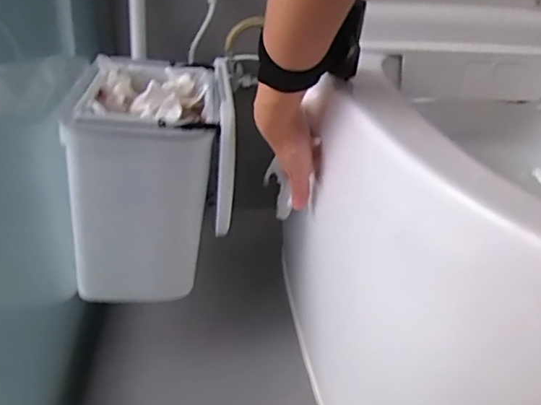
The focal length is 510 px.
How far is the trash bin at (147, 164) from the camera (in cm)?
63.2
